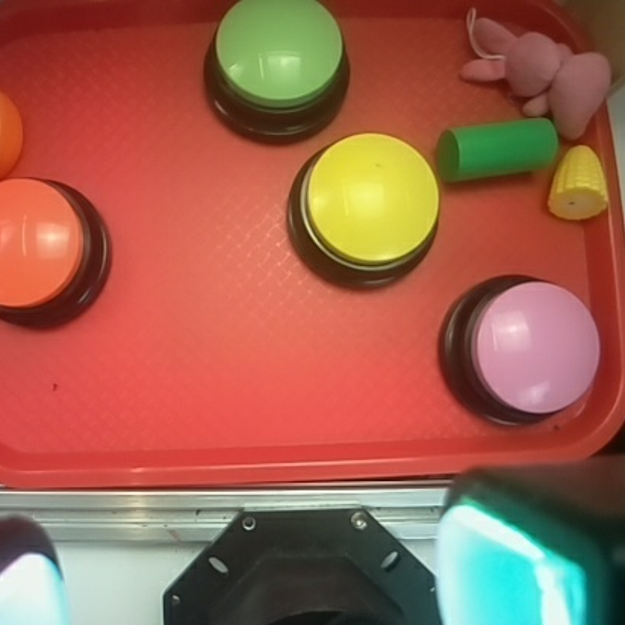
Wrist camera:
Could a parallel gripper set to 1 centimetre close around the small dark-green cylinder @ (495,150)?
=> No
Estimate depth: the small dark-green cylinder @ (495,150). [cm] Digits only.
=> 27.6
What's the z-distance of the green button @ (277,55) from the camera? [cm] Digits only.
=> 27.5
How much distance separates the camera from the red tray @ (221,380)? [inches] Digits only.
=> 12.0
